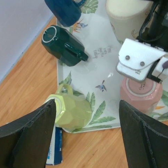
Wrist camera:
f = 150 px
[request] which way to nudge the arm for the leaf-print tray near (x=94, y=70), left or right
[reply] Right.
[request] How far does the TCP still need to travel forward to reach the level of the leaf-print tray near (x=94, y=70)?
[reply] Approximately 22.2 cm.
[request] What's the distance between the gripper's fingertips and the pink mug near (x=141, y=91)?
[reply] Approximately 13.7 cm.
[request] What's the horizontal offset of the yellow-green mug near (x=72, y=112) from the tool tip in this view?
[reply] Left 3.3 cm.
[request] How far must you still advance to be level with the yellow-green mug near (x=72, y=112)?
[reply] Approximately 7.8 cm.
